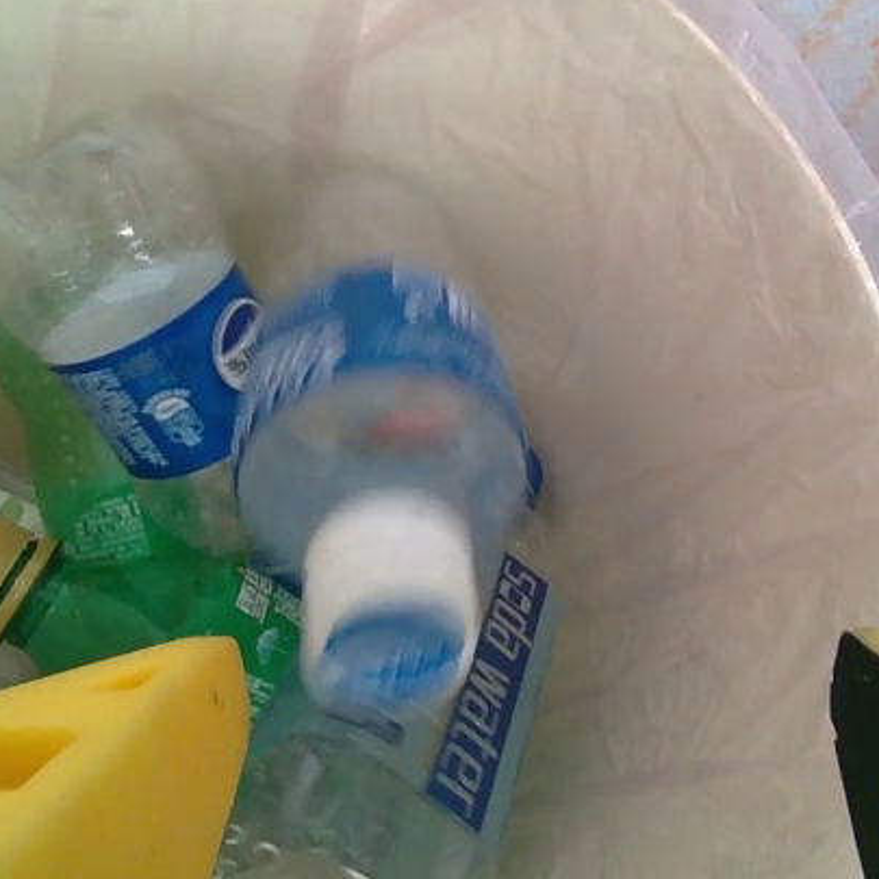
Query: If this photo were rotated 180 degrees, would the blue-labelled bottle at column 103, row 259 end up left of centre?
Result: No
Query: If the gripper's shell got scuffed by the blue-labelled bottle at column 103, row 259, which side, left or right in the camera's view, would the scuff least likely be on?
Result: Right
Query: Which way, right or left in the camera's view, would the white cap at column 391, row 608 move if kicked on the side turned toward the blue label at column 159, row 396?
Result: Right
Query: The blue label at column 159, row 396 should sit in the middle of the final image. Trimming is not allowed, only adding canvas: which side, right or left?
Result: Left
